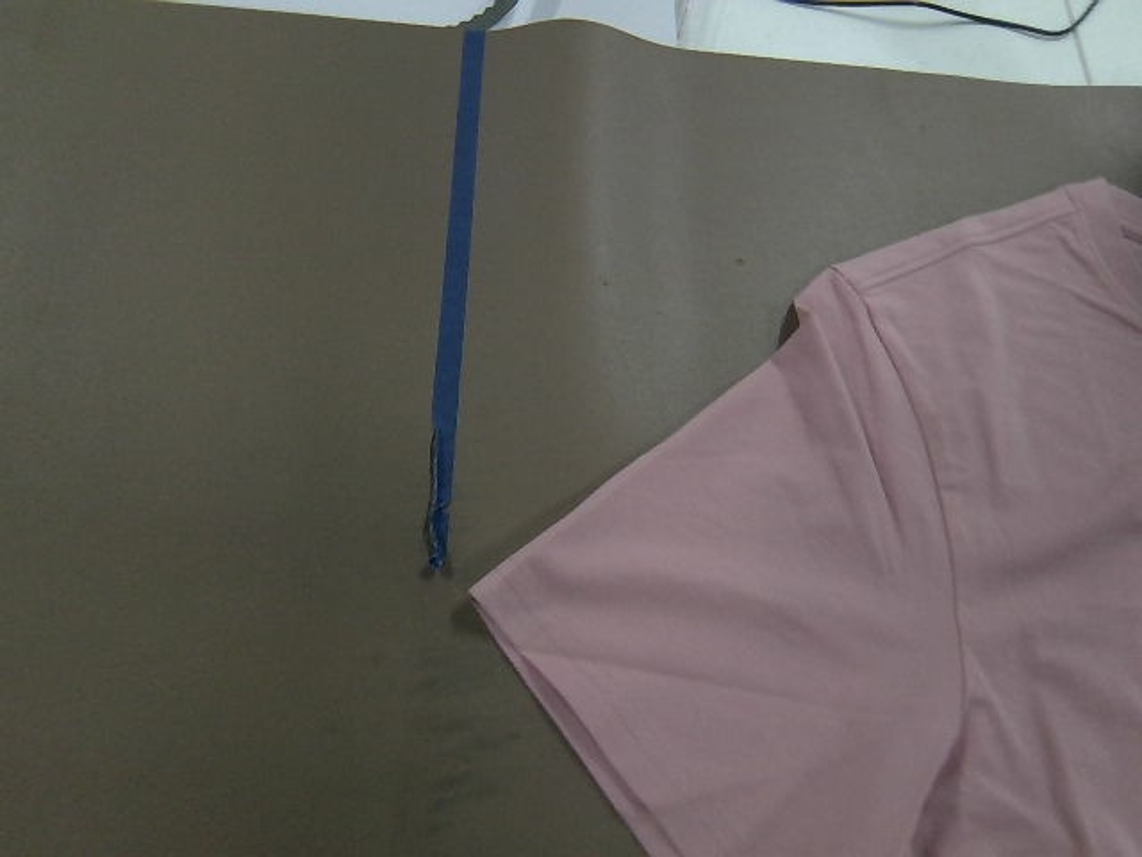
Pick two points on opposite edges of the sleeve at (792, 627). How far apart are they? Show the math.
Physical span ≈ 15.4 cm
Opposite edges: (660, 445), (921, 803)
Span in pixels = √((921 − 660)² + (803 − 445)²) = 443 px
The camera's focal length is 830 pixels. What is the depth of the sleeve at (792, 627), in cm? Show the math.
Depth = focal length × physical span / span in pixels = 830 × 15.4 / 443 = 28.9 cm
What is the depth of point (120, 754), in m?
0.267
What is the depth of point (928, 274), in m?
0.366
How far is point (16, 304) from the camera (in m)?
0.319
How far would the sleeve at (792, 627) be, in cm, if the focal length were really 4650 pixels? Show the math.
Depth = focal length × physical span / span in pixels = 4650 × 15.4 / 443 = 161.6 cm
